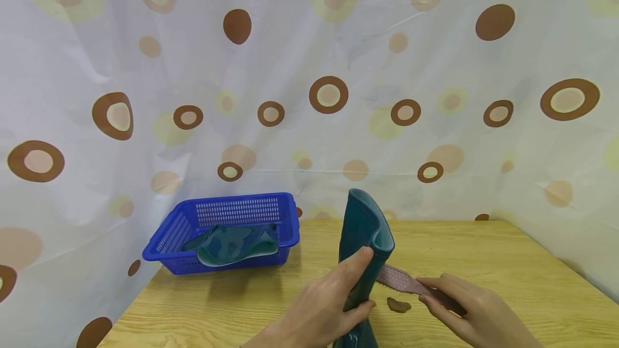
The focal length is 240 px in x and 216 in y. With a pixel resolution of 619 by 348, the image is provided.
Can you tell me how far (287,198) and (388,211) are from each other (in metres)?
0.327

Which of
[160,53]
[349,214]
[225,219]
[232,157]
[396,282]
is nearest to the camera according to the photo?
[396,282]

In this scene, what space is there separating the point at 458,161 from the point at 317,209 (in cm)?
43.6

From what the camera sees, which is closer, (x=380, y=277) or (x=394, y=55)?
(x=380, y=277)

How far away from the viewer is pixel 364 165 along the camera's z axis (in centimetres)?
69.8

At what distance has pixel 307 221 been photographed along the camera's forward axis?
778 millimetres

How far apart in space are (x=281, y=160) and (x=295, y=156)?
0.148ft

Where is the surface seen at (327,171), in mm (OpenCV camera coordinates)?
(72, -11, 720)

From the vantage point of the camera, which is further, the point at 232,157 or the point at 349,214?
the point at 232,157

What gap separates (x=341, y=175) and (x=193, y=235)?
0.490 meters

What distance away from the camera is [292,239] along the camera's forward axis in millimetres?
556

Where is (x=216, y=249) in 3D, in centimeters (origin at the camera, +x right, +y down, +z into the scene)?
(-16.9, 15.9, 46.2)

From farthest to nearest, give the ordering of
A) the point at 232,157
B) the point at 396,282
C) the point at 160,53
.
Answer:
the point at 232,157 > the point at 160,53 > the point at 396,282

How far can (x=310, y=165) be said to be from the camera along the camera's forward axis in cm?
71.5

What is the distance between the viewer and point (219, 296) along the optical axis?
52.5 cm

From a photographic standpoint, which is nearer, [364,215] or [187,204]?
[364,215]

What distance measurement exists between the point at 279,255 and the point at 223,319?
0.584 feet

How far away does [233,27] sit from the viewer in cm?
53.3

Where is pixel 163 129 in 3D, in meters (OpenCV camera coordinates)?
(-0.354, -0.127, 0.603)

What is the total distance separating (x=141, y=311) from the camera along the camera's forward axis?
49.6 centimetres

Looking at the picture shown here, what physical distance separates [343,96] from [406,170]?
29.5 cm

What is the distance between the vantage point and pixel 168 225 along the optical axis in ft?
2.042

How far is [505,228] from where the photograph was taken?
0.706m
